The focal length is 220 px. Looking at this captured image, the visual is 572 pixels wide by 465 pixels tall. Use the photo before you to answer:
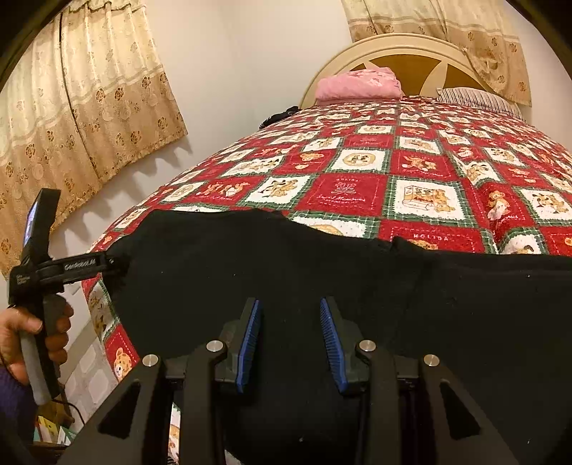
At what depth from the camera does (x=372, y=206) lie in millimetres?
200

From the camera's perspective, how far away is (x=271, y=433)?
2.95 inches

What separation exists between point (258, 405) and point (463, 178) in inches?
11.98

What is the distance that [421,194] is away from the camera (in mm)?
198

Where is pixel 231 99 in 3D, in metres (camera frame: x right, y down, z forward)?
(-0.512, -1.318, 1.611)

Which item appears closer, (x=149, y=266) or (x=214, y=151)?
(x=149, y=266)

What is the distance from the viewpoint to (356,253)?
13.6 cm

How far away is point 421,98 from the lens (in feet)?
3.344

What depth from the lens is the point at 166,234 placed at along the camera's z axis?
23.3 cm

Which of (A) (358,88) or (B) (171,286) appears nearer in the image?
(B) (171,286)

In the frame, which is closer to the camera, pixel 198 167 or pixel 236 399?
pixel 236 399

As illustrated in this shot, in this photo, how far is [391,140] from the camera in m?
0.338

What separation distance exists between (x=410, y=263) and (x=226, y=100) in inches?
80.07

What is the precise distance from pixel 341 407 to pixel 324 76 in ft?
6.506

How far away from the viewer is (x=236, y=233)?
0.615ft

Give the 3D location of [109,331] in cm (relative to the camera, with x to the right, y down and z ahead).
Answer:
(-18.5, 8.7, 15.8)

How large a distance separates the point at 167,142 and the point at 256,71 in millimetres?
1185

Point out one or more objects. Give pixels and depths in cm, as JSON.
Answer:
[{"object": "pants", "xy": [321, 279], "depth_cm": 13.2}]
